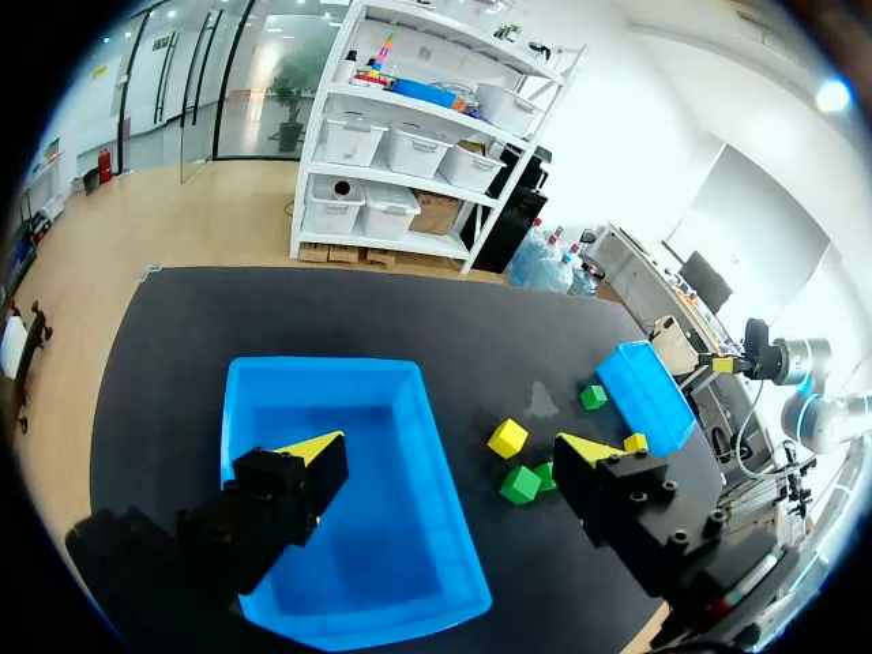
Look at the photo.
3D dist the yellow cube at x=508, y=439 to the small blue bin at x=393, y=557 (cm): 17.4
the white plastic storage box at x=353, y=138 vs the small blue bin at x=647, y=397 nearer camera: small blue bin
